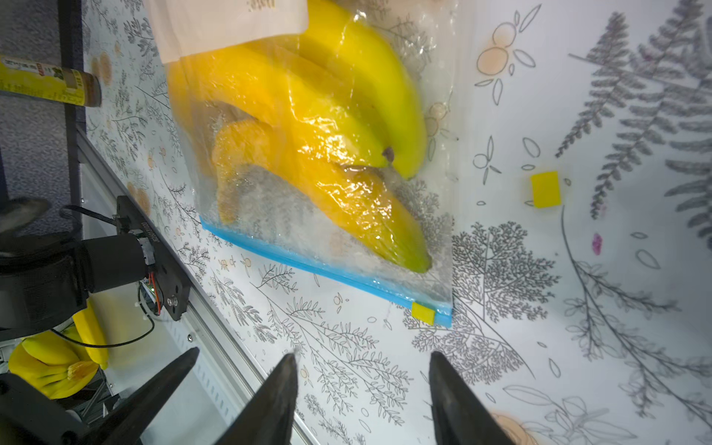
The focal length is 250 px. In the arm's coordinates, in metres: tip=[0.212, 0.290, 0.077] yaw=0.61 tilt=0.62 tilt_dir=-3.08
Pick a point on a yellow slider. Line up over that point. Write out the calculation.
Yellow slider: pixel (423, 313)
Where the gripper would land: (414, 303)
Offset right in the image: about 0.005 m
Offset up in the image: about -0.003 m
Image right, in the arm's axes = (cos(yaw), sin(yaw)) = (cos(0.61), sin(0.61)) = (0.820, 0.573)
Image up, in the arm's axes = (-sin(yaw), cos(yaw)) = (-0.573, 0.820)
Move = offset right * image right + offset up * image up = 0.005 * (0.820, 0.573) + (-0.003) * (-0.573, 0.820) = (0.006, 0.000) m
Goal = tip + move = (0.212, 0.290) + (0.006, 0.000) = (0.218, 0.290) m
Length of the move = sqrt(0.006^2 + 0.000^2) = 0.006 m
Lined up before the move (within 0.02 m)? 0.006 < 0.02, so yes
